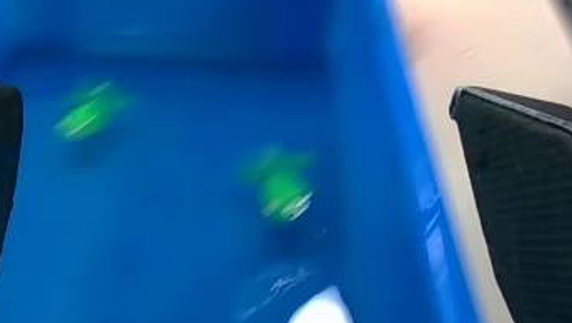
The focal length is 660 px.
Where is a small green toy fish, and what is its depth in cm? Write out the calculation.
Location: (286, 195)
Edge pixels: (259, 184), (311, 186)
Span in pixels = √((311 − 259)² + (186 − 184)²) = 52 px
Physical span ≈ 2.0 cm
Depth = focal length × physical span ÷ span in pixels = 660 × 2.0 ÷ 52 = 25.4 cm
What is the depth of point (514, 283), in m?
0.084
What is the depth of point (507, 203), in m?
0.085
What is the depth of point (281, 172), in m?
0.264
